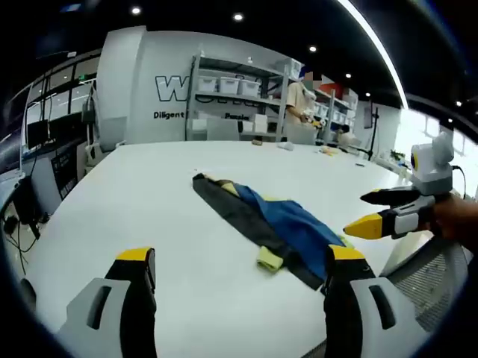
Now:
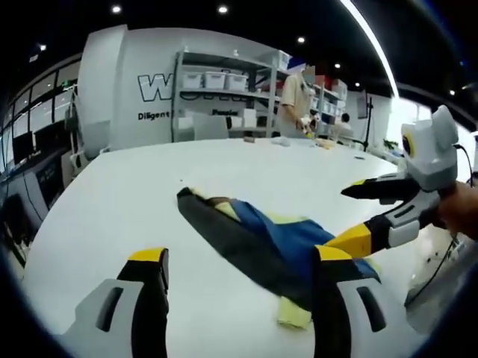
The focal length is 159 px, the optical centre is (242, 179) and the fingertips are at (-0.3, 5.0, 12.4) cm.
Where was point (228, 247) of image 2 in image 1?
[229, 213]
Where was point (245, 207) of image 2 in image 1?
[245, 189]
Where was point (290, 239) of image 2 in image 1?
[275, 211]
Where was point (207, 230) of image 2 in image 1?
[215, 203]
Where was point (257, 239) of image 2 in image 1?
[251, 210]
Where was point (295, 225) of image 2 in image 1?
[281, 202]
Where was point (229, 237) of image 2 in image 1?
[231, 208]
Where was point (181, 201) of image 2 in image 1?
[195, 183]
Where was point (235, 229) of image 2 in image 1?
[235, 202]
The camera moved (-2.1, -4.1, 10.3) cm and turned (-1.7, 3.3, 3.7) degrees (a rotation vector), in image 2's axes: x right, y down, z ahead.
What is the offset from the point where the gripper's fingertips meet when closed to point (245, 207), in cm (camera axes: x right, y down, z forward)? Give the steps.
Same point in image 1: (245, 189)
Lens distortion: small
With the camera's turn undone = (245, 189) rotated by (1.7, -3.3, -3.7) degrees = (236, 184)
Disparity in y = 184 - 207 = -23 px
Pixels from centre = 184 - 179 = 5 px
Depth = (focal length × move down - pixels from centre × move ahead) / disparity = (159 × (-4.1) - 5 × 10.3) / (-23) = (-651.9 - 51.5) / (-23) = -703.4 / (-23) = 30.6 cm
Right of the camera ≈ 0.6 cm
Down from the camera ≈ 5.6 cm
Offset = (right, down, depth) - fingertips = (0.6, 5.6, 30.6) - (-0.3, 5.0, 12.4) = (0.9, 0.6, 18.2) cm
Would closing now pinch that exact spot? no
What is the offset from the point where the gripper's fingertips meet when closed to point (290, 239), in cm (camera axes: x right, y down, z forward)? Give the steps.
Same point in image 1: (275, 211)
Lens distortion: too large to triangulate
Depth ≈ 23.2 cm
Right of the camera ≈ 7.7 cm
Down from the camera ≈ 9.6 cm
Offset = (right, down, depth) - fingertips = (7.7, 9.6, 23.2) - (-0.3, 5.0, 12.4) = (8.0, 4.6, 10.8) cm
Would closing now pinch that exact spot? no
